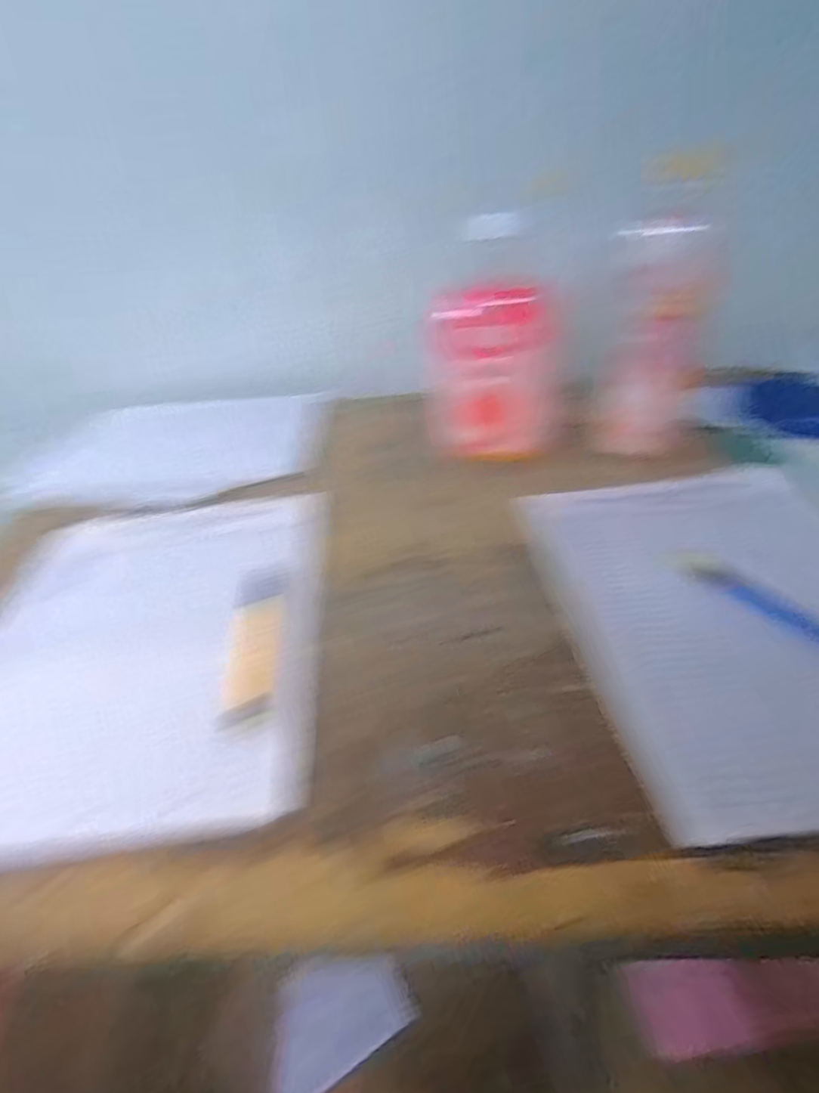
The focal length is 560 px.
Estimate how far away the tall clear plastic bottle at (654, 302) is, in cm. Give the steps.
Edge pixels: (689, 150), (638, 458)
Actual span ≈ 25.7 cm
Span in pixels = √((689 - 638)² + (458 - 150)²) = 312 px
Depth = focal length × actual span / span in pixels = 560 × 25.7 / 312 = 46.1 cm
